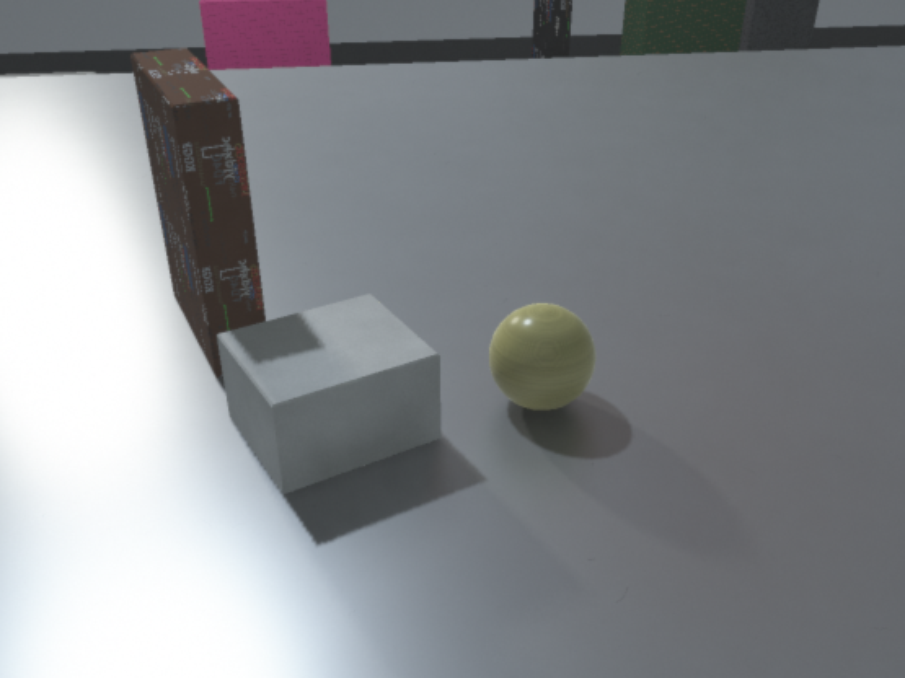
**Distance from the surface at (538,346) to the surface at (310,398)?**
0.090 metres

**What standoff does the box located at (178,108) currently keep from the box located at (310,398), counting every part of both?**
0.028 metres

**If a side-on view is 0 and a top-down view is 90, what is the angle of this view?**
31 degrees

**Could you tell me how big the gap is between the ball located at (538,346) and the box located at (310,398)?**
0.027 metres

